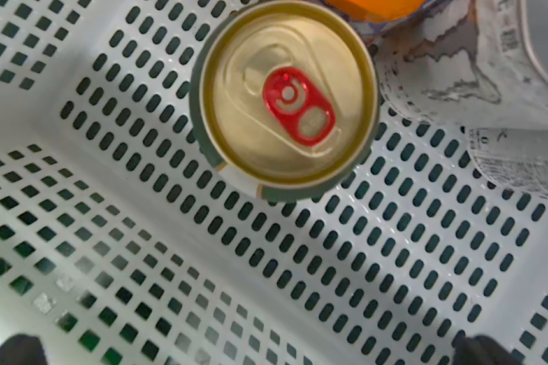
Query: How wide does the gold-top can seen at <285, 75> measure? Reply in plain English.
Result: Width-wise, the gold-top can seen at <285, 75> comes in at 2 in.
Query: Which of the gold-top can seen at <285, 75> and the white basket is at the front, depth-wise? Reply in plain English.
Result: The gold-top can seen at <285, 75> and the white basket differ in depth, and the closer of them is the gold-top can.
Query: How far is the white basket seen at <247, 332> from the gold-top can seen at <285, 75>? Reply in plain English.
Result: The distance of the white basket seen at <247, 332> from the gold-top can seen at <285, 75> is about 5 in.
